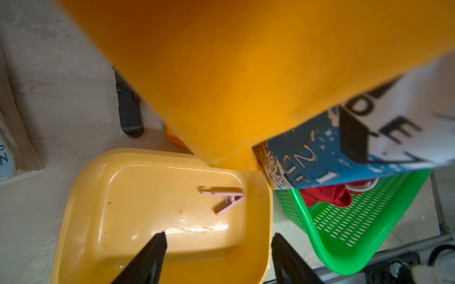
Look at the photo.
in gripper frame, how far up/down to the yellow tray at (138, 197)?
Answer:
down: 3 inches
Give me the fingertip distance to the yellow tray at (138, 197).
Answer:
~7 inches
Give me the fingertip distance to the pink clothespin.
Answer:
~7 inches
